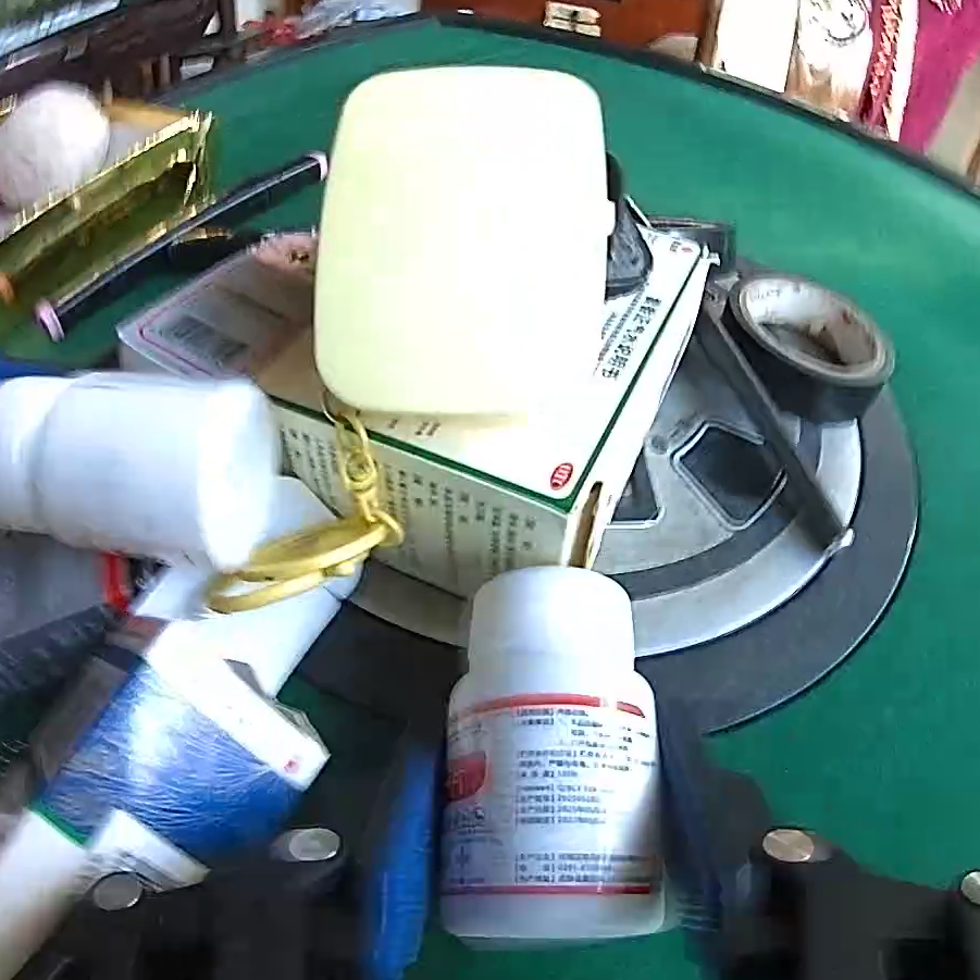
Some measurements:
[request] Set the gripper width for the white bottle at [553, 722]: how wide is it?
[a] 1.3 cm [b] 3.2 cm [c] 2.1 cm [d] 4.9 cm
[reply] [b]
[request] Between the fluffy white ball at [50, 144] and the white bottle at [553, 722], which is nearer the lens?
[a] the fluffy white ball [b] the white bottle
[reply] [b]
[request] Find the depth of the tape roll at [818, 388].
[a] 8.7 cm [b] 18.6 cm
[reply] [b]
